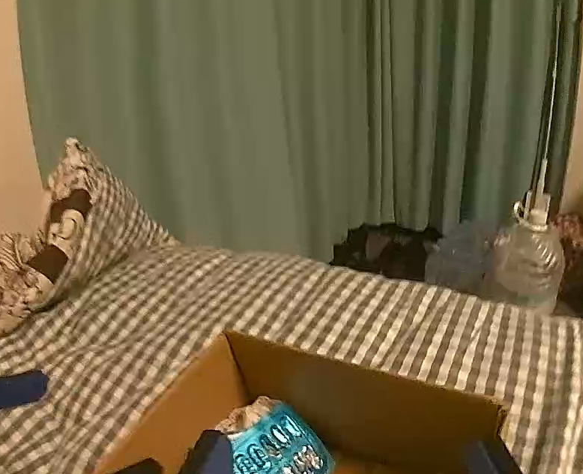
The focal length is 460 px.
Question: What is the Euclidean distance between the patterned pillow located at (x=68, y=238) and the teal blister pack located at (x=278, y=470)?
Answer: 0.4 metres

Question: Where along the depth axis is the surface at (x=242, y=201), counting from the camera?
Answer: 1.4 metres

Question: What's the length of the vector from the surface at (x=354, y=130) to the surface at (x=340, y=165)?
Answer: 0.2 metres

Question: Along the viewing direction, how far away is the teal blister pack located at (x=278, y=470)?
Answer: 0.3 metres

